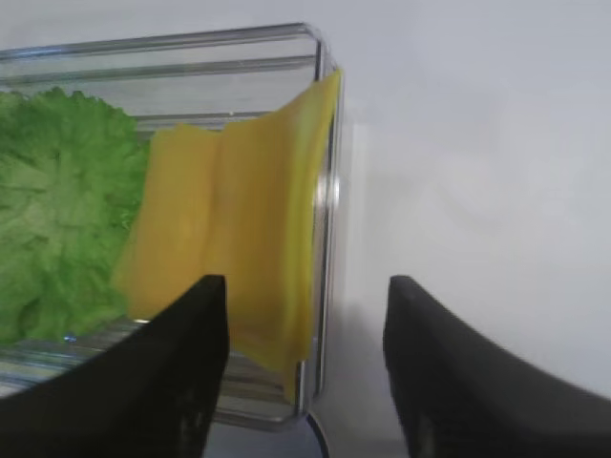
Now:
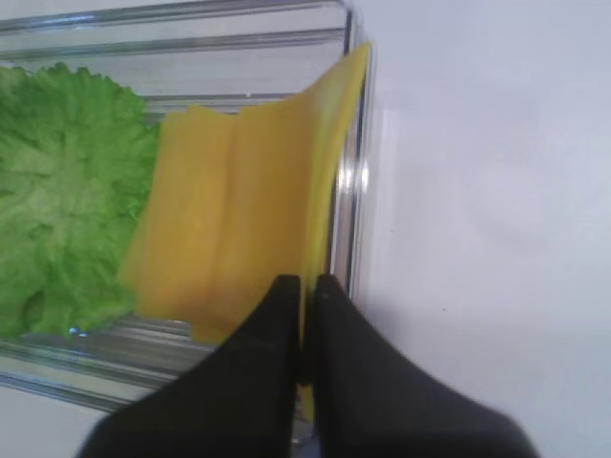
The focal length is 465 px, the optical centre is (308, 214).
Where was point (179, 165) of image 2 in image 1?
[167, 178]
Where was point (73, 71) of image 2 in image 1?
[69, 94]
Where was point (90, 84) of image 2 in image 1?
[84, 106]
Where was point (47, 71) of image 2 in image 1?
[43, 94]
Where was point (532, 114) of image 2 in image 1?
[482, 127]
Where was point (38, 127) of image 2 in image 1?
[34, 146]
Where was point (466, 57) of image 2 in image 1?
[423, 78]
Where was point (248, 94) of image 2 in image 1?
[231, 113]
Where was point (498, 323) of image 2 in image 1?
[460, 313]
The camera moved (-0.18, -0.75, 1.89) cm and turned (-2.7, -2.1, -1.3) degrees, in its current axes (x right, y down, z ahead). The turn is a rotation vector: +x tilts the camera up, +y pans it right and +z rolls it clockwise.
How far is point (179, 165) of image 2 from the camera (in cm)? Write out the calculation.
In image 1: (167, 178)
Lens distortion: small
Corrected for the turn = (167, 178) rotated by (2.7, 2.1, 1.3) degrees = (186, 153)
Shift in y = 153 - 165 = -12 px
Pixels from centre = 153 - 214 = -61 px
Depth = (focal length * move down - pixels from centre * move ahead) / shift = (465 * (-0.75) - (-61) * 1.89) / (-12) = (-348.75 - (-115.29)) / (-12) = -233.46 / (-12) = 19.5 cm
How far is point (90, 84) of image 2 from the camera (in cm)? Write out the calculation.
In image 1: (84, 106)
Lens distortion: small
Corrected for the turn = (84, 106) rotated by (2.7, 2.1, 1.3) degrees = (105, 80)
Shift in x = 105 - 90 = 15 px
Pixels from centre = 105 - 308 = -203 px
Depth = (focal length * move right - pixels from centre * move ahead) / shift = (465 * (-0.18) - (-203) * 1.89) / 15 = (-83.7 - (-383.67)) / 15 = 299.97 / 15 = 20.0 cm
